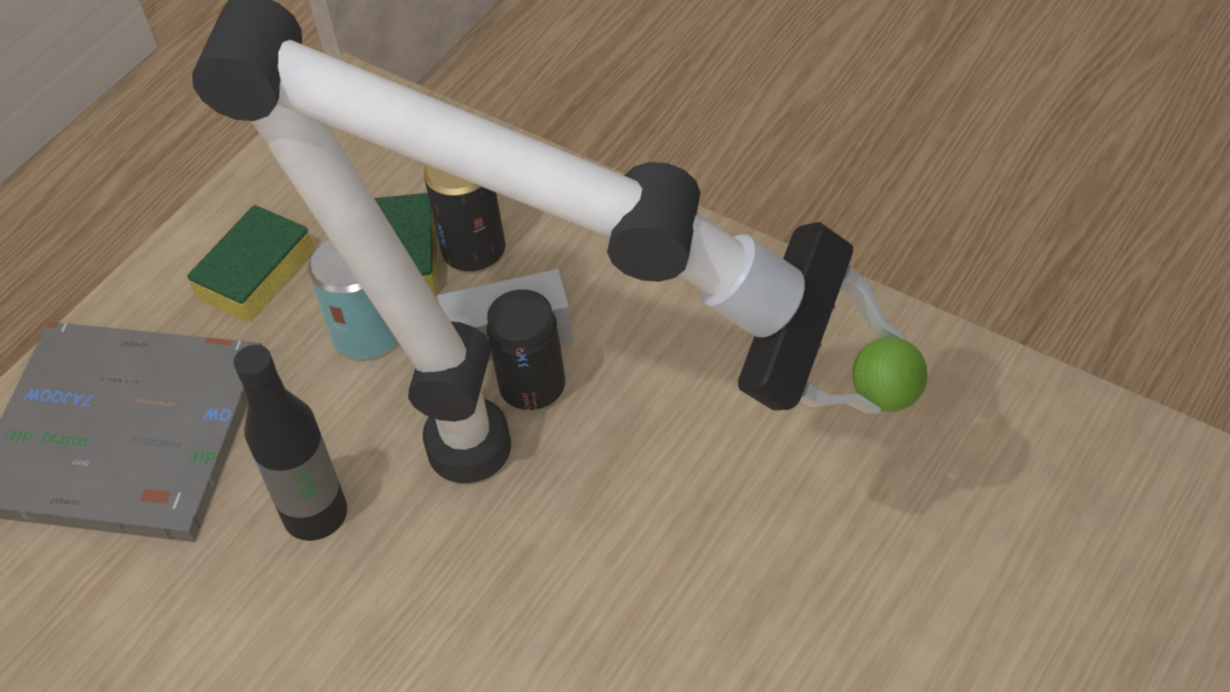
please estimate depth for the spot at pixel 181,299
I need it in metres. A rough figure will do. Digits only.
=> 1.6
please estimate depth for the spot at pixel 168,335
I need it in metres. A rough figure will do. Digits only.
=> 1.6
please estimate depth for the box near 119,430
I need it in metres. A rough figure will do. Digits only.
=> 1.5
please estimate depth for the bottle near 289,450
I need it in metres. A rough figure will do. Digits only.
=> 1.3
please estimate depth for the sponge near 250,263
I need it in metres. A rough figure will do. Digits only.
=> 1.6
